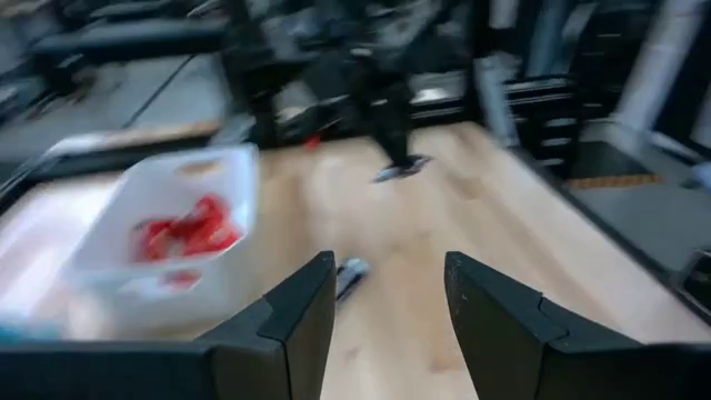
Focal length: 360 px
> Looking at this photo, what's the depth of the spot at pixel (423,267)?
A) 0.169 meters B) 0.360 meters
B
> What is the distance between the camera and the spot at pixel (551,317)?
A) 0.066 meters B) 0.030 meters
A
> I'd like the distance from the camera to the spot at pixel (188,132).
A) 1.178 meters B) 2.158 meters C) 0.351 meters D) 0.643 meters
D
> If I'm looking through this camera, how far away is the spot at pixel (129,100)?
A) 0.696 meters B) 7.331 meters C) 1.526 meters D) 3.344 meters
D
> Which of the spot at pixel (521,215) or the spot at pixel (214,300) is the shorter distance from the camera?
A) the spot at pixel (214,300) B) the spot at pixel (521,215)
A
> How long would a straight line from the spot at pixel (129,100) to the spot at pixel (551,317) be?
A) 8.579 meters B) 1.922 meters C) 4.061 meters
C
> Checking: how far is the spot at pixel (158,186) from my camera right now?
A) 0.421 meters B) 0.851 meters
A
